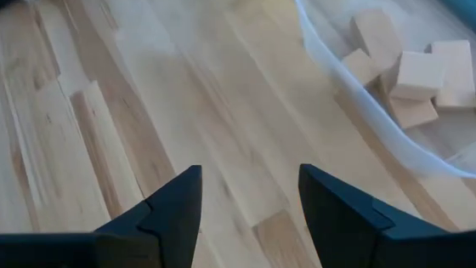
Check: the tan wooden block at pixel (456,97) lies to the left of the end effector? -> No
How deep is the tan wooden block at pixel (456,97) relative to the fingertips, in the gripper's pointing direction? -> 13.0 centimetres
